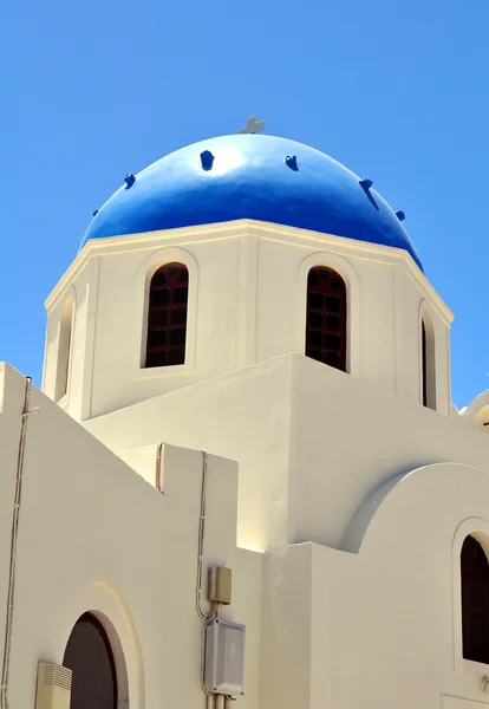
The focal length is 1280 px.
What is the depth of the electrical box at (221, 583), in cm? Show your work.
Edges: (220, 565), (218, 604)
Physical span ≈ 33.2 cm
Span in pixels = √((220 - 218)² + (604 - 565)²) = 39 px
Depth = focal length · physical span / span in pixels = 1280 · 33.2 / 39 = 1089.6 cm
